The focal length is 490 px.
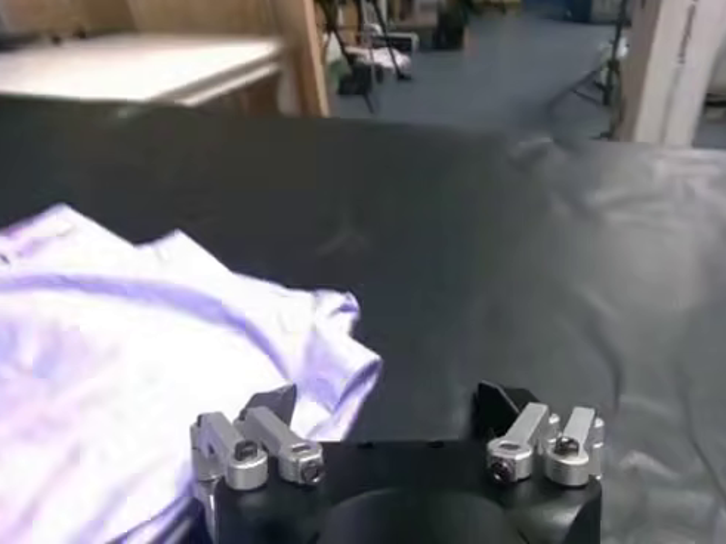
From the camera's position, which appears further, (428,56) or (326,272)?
(428,56)

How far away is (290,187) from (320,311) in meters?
0.211

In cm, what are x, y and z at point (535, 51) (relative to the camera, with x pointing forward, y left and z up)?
(448.2, -159.6, 203.5)

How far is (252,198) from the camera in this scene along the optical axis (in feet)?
1.385

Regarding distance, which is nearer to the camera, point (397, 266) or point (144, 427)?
point (144, 427)

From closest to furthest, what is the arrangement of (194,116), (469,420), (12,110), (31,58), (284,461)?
(284,461) < (469,420) < (194,116) < (12,110) < (31,58)

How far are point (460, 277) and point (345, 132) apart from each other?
0.961ft

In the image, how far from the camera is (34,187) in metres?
0.488

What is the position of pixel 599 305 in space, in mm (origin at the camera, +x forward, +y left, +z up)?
(273, -134, -19)

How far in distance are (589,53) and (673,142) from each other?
3859 mm

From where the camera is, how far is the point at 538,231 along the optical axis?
0.341 meters

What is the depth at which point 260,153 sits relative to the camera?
0.510 meters

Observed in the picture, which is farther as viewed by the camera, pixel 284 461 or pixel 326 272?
pixel 326 272

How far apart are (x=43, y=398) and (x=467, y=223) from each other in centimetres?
27.8

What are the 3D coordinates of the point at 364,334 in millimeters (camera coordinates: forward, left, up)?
(269, -1, -35)

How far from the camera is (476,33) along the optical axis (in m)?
5.432

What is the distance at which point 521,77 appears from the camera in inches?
149.59

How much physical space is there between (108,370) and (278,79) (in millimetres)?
1128

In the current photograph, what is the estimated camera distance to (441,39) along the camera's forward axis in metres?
4.975

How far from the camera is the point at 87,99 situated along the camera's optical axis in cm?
76.1

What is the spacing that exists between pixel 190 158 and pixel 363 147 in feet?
0.603

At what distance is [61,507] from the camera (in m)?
0.199

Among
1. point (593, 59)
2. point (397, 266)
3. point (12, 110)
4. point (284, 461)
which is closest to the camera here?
point (284, 461)
